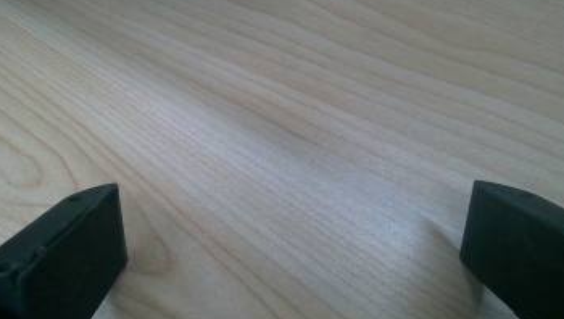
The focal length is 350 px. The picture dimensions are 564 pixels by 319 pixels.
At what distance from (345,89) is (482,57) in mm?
54

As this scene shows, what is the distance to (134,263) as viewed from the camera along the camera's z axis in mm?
92

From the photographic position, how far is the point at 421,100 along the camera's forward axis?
0.405 ft

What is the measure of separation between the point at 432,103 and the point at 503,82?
2.9 centimetres

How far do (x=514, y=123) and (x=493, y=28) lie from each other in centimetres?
4.5

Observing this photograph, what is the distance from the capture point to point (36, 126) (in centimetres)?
11.1

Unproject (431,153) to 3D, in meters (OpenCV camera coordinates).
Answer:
(0.047, -0.002, 0.114)

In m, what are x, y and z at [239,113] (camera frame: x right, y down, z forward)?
(-0.015, -0.015, 0.118)

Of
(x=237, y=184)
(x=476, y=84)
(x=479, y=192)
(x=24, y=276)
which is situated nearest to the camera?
(x=24, y=276)

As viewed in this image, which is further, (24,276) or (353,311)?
(353,311)

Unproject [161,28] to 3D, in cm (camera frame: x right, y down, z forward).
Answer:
(-4.7, -5.1, 13.5)

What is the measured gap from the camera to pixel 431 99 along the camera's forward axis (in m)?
0.124

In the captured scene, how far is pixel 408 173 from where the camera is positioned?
110 mm

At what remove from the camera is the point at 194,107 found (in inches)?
4.64

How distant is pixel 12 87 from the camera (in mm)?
118

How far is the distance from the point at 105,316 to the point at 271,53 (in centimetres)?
10.0

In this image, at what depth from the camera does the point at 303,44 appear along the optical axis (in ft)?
0.439

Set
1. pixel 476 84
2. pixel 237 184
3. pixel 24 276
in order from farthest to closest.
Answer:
pixel 476 84
pixel 237 184
pixel 24 276

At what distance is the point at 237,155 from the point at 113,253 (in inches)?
1.87

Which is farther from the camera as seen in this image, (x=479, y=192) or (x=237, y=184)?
(x=237, y=184)

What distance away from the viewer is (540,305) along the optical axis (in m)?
0.067

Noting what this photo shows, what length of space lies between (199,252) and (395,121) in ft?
0.247

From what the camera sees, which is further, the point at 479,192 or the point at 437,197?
the point at 437,197
